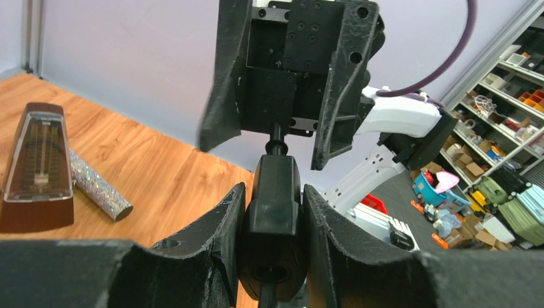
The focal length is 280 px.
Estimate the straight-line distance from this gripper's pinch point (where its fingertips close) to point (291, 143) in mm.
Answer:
718

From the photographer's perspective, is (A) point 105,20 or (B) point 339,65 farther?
(A) point 105,20

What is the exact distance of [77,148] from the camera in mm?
590

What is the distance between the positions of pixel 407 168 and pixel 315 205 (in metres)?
0.463

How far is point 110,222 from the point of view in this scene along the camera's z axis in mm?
505

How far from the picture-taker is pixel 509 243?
310.6 cm

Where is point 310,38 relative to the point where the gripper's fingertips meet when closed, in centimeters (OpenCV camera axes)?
(2.5, -10.1, 4.6)

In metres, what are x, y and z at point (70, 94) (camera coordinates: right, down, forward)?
(-0.528, -0.158, 0.700)

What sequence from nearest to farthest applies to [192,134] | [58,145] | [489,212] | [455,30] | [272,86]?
[272,86] → [58,145] → [455,30] → [192,134] → [489,212]

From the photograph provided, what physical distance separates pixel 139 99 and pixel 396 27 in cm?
70.7

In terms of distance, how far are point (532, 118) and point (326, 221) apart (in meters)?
5.089

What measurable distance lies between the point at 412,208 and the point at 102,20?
139.36 inches

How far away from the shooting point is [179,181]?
0.667 meters

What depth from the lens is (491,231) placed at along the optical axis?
122.39 inches

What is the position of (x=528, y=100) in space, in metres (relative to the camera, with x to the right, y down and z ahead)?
(3.580, -0.801, 3.906)

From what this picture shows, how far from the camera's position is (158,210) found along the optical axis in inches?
22.71

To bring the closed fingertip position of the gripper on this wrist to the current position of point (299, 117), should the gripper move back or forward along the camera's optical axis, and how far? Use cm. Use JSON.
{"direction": "forward", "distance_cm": 6.8}

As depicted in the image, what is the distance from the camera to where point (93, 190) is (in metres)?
0.502

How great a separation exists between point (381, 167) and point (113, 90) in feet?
2.400

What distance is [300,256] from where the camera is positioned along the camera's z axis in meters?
0.104

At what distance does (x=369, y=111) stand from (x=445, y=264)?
0.353 metres

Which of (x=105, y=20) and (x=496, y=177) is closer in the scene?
(x=105, y=20)

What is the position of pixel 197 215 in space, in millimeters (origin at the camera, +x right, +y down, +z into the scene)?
(-177, 132, 615)

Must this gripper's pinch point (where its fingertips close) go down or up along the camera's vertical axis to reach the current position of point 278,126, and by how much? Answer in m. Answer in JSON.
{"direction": "up", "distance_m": 0.040}

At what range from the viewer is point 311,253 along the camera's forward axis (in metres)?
0.116

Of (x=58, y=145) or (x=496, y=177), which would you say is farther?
(x=496, y=177)

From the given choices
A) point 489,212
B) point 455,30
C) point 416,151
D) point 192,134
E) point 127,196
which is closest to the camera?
point 416,151
